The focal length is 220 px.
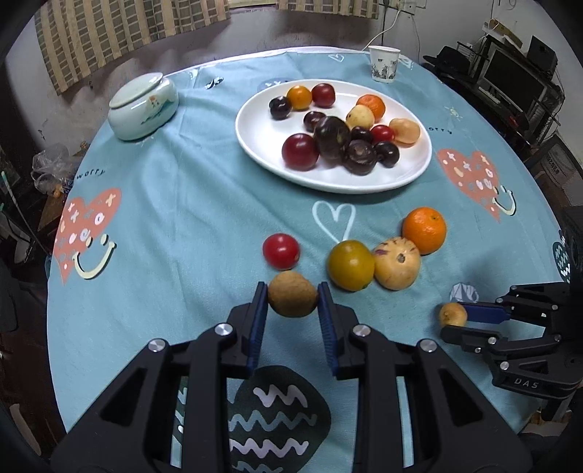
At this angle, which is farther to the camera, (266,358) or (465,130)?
(465,130)

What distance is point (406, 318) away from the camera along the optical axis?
0.167 m

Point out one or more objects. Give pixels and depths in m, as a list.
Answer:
- red tomato (281, 251): 0.175 m
- plate (407, 179): 0.194 m

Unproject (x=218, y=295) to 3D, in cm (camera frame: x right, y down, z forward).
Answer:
(-6.1, 5.4, 17.5)

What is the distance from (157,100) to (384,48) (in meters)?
0.450

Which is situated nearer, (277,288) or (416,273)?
(277,288)

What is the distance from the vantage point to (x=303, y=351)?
0.510ft

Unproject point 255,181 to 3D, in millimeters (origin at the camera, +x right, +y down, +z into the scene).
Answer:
(-38, -53, 234)

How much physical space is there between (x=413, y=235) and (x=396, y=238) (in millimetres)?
21

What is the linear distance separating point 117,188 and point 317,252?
0.272 meters

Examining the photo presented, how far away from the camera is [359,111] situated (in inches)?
9.80

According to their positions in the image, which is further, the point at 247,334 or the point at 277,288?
the point at 277,288

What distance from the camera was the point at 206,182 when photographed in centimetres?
23.1

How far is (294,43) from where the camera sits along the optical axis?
30.62 inches

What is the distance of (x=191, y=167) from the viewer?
0.243 meters

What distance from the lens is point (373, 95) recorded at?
0.881 feet

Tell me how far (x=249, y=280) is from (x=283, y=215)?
69 millimetres

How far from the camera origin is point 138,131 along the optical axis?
0.890 ft
